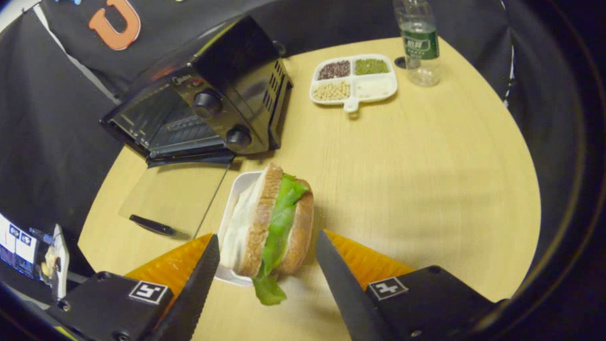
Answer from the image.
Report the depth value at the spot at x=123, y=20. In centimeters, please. 37.9 cm.
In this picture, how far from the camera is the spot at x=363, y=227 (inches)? 9.1 in.
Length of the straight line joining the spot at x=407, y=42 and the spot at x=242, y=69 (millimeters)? 259 mm.
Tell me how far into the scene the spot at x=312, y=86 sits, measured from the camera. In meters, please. 0.377 m.
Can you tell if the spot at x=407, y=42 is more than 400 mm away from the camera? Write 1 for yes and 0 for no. 0
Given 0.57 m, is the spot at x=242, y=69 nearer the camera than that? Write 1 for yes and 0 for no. 1
